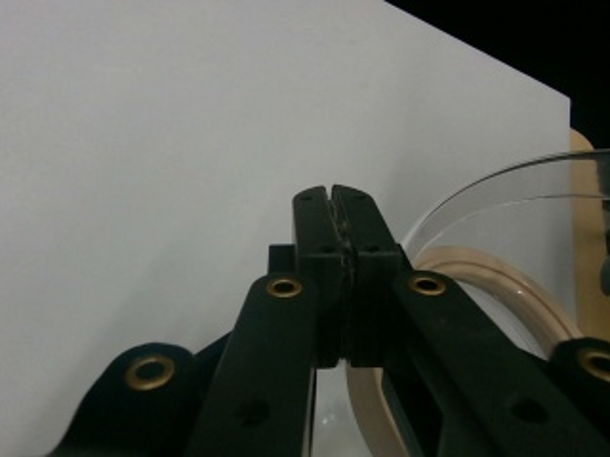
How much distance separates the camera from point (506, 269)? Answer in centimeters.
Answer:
14.0 centimeters
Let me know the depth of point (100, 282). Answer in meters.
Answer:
0.187 meters
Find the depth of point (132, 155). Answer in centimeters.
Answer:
23.1 centimeters
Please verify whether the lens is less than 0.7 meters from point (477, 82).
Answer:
yep
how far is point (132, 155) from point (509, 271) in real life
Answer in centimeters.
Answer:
19.8 centimeters
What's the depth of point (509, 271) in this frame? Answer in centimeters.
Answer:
14.0 centimeters
